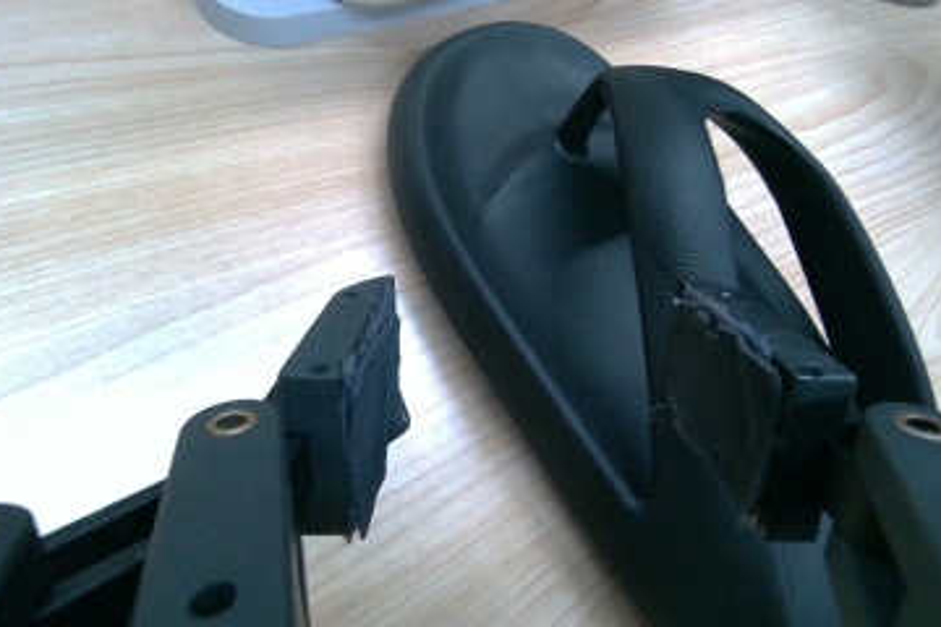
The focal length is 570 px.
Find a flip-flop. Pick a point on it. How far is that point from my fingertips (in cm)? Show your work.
Where the fingertips would meet: pixel (528, 323), depth: about 11.2 cm
Flip-flop: pixel (568, 215), depth: about 18.6 cm
Forward = object depth - fingertip depth = 18.6 - 11.2 = 7.4 cm
Right of the fingertips: about 2.0 cm
Down from the fingertips: about -3.4 cm
Total distance = sqrt(forward^2 + right^2 + down^2) = sqrt(7.4^2 + 2.0^2 + (-3.4)^2) = 8.4 cm
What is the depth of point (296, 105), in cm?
18.9
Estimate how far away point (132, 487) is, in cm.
13.0
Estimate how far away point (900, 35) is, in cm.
35.8
